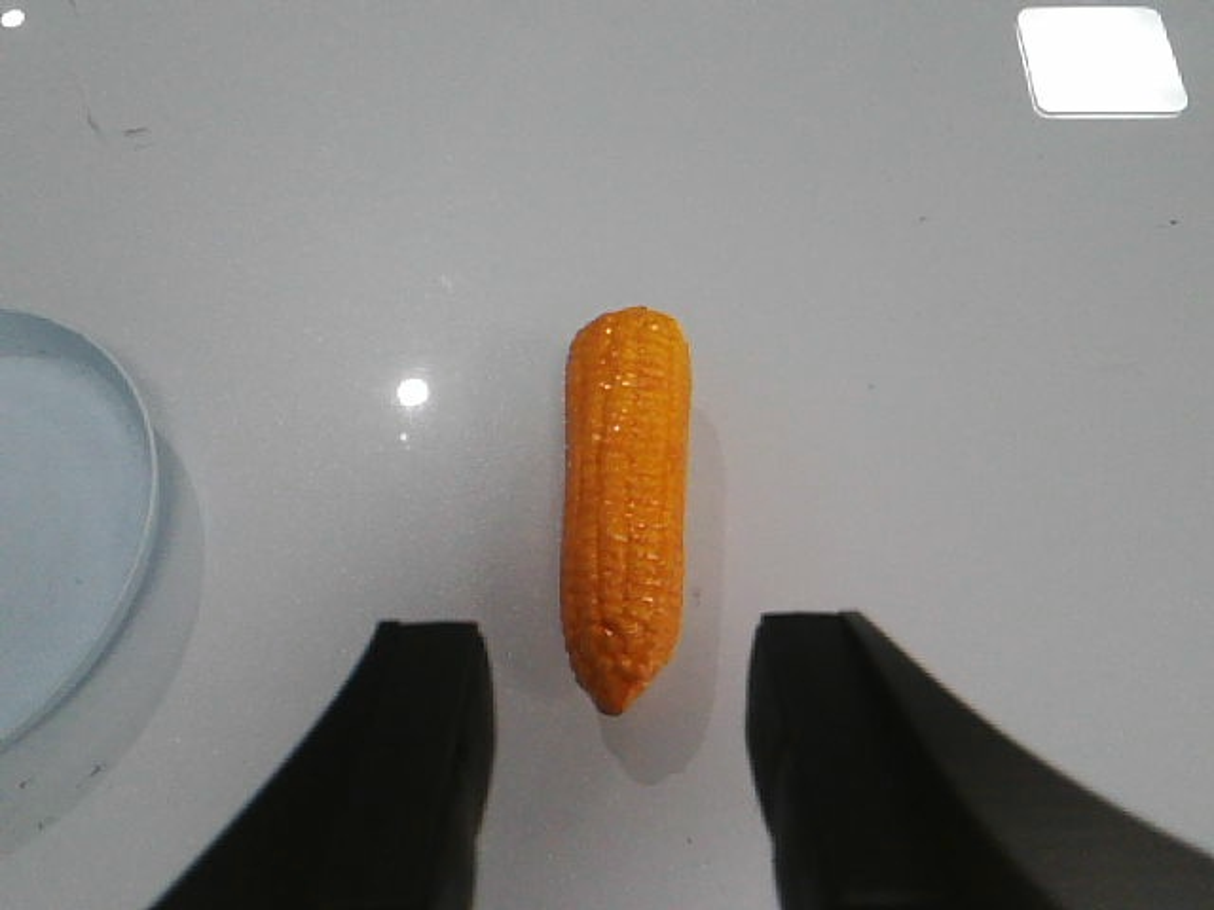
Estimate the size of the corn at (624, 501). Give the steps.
Real size ≈ 13.2 cm
Opposite edges: (620, 712), (629, 310)
Size in the image = sqrt((629 - 620)^2 + (712 - 310)^2) = 402 px
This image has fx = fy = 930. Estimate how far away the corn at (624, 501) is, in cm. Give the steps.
Distance = focal length * real size / size in the image = 930 * 13.2 / 402 = 30.5 cm
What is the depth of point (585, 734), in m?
0.297
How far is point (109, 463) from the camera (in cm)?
34.9
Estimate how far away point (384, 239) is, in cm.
39.4
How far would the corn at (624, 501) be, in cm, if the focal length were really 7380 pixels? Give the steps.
Distance = focal length * real size / size in the image = 7380 * 13.2 / 402 = 242.3 cm
